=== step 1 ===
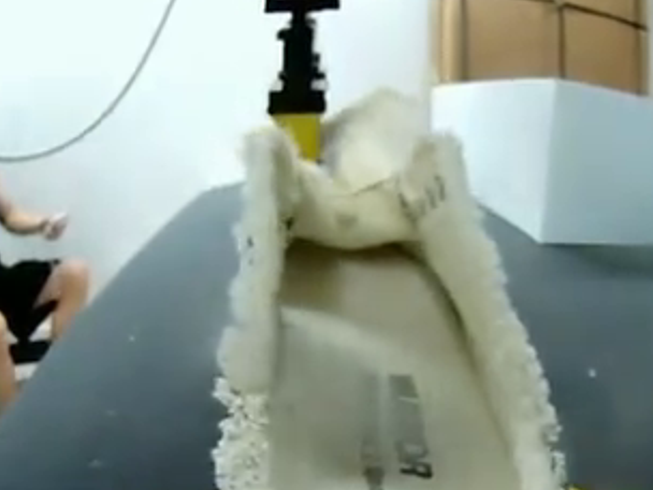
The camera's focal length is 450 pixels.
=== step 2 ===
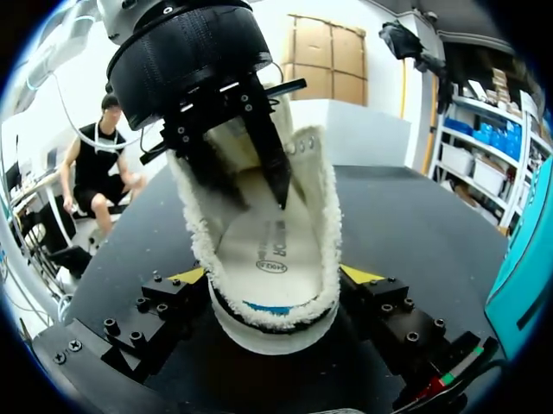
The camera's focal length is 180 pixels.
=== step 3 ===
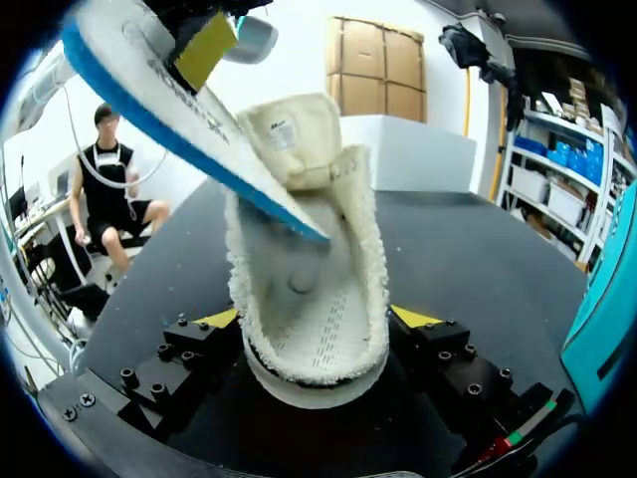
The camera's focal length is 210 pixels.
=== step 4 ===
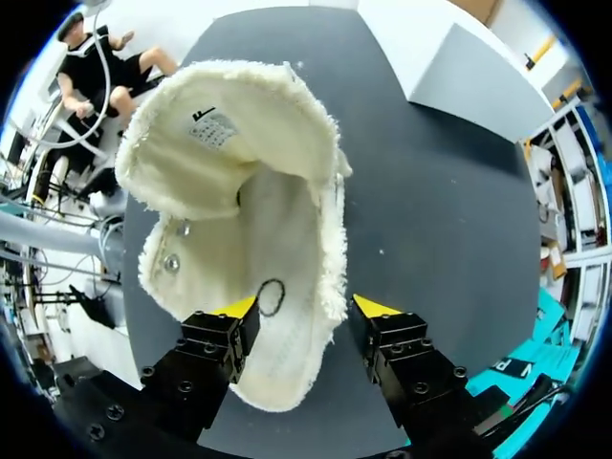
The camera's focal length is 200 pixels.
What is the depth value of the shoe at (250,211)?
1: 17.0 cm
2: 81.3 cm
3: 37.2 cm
1
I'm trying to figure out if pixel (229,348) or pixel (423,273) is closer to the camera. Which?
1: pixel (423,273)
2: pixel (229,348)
2
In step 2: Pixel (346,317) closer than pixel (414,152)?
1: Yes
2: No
1
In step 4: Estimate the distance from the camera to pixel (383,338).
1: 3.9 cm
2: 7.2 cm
2
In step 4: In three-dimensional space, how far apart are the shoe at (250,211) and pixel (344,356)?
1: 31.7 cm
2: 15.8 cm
2
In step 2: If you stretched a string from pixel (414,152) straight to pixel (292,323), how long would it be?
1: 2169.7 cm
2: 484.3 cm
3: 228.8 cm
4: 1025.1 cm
3
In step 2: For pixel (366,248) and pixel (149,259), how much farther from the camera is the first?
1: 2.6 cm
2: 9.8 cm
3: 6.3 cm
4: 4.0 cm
1
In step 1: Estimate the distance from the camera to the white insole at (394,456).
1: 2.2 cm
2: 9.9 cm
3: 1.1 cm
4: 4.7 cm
2
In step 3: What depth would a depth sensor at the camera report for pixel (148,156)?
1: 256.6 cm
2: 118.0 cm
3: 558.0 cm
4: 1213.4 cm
2
